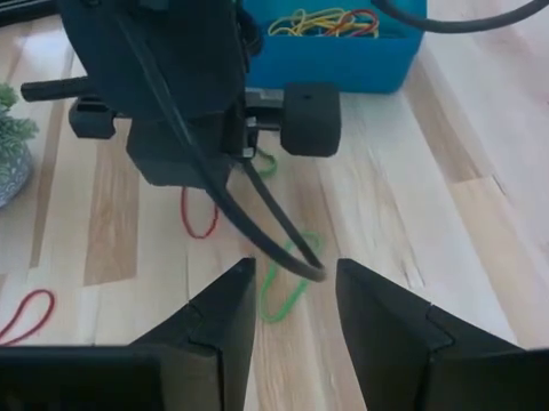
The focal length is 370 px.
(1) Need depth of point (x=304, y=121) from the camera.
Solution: It's about 0.249 m away.
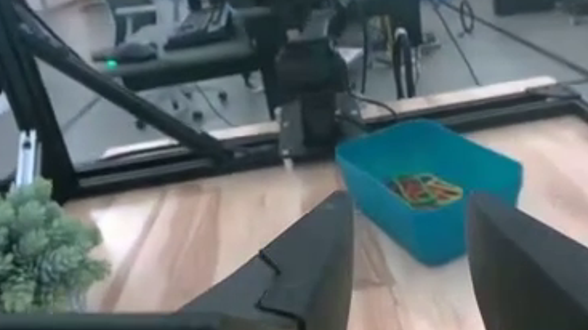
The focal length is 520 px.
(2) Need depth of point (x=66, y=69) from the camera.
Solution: It's about 0.682 m away.
